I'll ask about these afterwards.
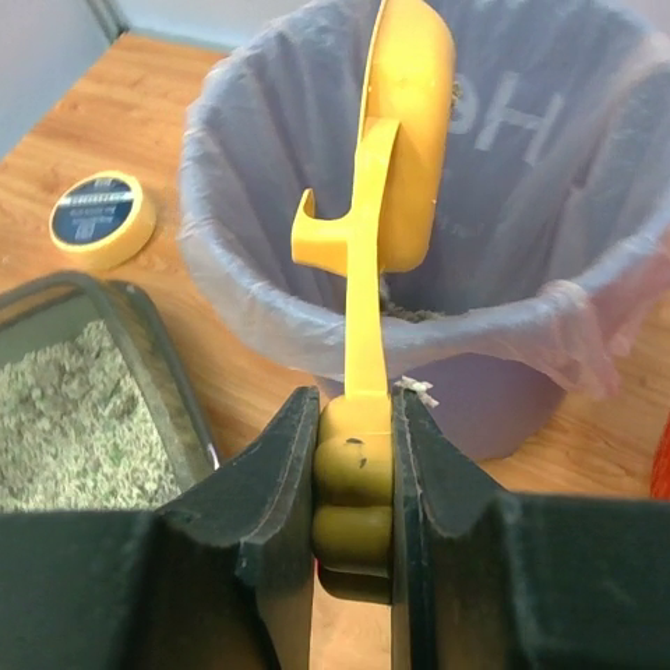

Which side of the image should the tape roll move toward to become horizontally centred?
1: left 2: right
2: right
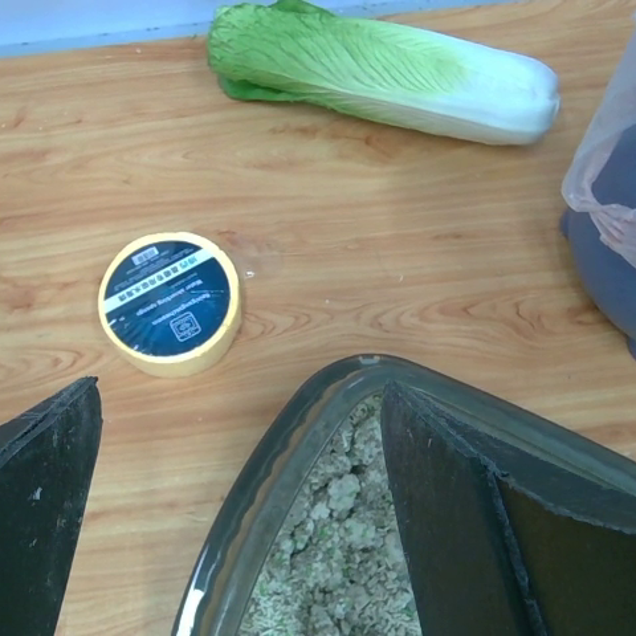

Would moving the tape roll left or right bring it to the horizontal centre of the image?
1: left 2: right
2: right
